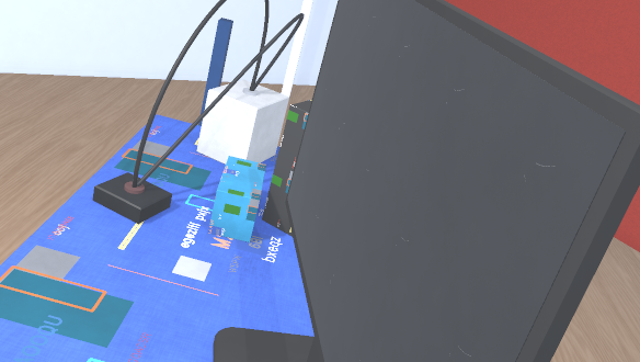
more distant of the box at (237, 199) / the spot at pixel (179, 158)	the spot at pixel (179, 158)
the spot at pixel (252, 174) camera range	94.6 cm
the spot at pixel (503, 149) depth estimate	32.2 cm
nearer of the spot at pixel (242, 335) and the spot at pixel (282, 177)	the spot at pixel (242, 335)
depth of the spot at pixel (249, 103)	107.7 cm
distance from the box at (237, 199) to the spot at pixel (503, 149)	59.6 cm
